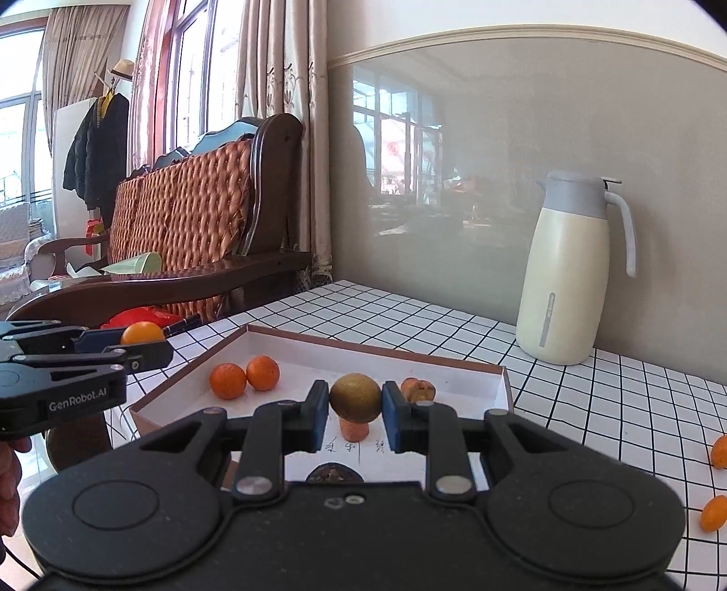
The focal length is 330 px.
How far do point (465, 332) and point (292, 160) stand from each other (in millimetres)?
551

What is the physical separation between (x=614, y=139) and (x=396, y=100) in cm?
44.9

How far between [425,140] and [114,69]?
2385 mm

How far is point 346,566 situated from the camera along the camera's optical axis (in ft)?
0.127

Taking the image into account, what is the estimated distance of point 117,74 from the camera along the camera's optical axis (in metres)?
1.491

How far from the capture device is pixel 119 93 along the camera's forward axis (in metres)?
1.614

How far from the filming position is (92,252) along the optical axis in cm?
189.2

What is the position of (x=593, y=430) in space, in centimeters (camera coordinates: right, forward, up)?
(26.6, 29.3, -13.6)

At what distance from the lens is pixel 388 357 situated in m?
0.389

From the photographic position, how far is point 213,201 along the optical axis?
0.792m

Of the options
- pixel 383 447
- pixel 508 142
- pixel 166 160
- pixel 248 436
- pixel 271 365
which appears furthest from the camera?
pixel 166 160

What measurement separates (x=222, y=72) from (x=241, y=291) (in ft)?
4.023

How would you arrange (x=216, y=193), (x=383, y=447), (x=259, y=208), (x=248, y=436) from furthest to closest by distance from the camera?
(x=216, y=193), (x=259, y=208), (x=383, y=447), (x=248, y=436)

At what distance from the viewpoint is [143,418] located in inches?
9.75

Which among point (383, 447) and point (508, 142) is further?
point (508, 142)

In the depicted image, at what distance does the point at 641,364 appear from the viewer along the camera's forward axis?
1.325 ft

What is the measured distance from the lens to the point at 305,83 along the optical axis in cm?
69.4

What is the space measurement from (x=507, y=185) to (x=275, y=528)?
0.625 meters

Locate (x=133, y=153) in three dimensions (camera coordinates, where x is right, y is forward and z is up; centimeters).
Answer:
(-134.0, 157.6, 93.6)

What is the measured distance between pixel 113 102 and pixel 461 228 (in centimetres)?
251.5

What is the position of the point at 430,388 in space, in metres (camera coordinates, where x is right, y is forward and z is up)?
(0.078, 0.342, -0.084)

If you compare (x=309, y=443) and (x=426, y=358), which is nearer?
(x=309, y=443)

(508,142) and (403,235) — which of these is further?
(403,235)
